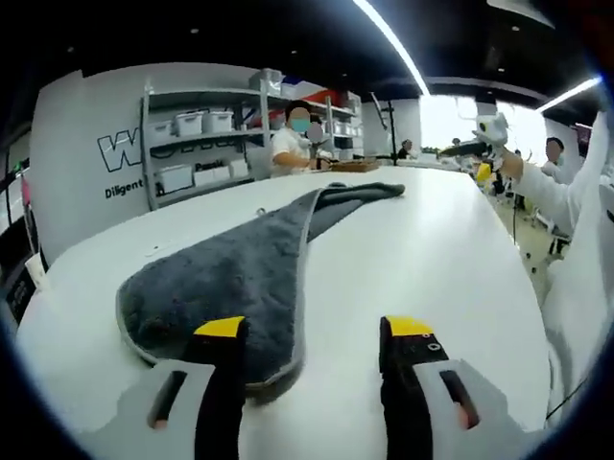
### How much distance lies between point [168, 247] and point [412, 120], point to point (meters)? No need to be exact.
6.4

### Can you estimate how far point [450, 228] is from point [209, 158] (meters)? No need to be exact.
2.9

### Is the camera more than 3.2 metres away from point [200, 126]? Answer yes or no.
No

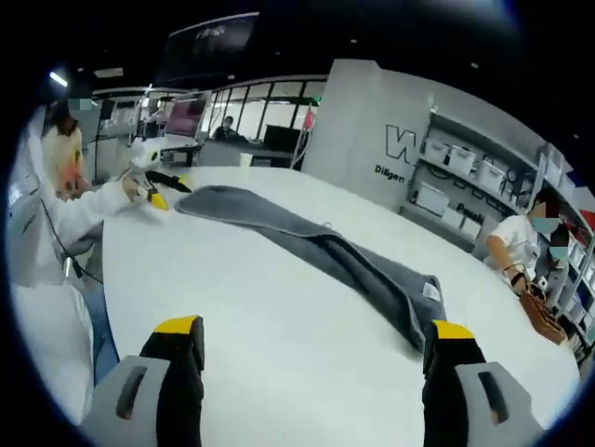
### How much distance lies between point [235, 102] and point [179, 279], point to point (meters)? No need to be exact.
6.1

### Can you estimate how far point [334, 354] is from point [388, 174] (meters)? No need to be exact.
2.7

### Is the camera more than 8 metres away from point [235, 102]? Answer yes or no.
No

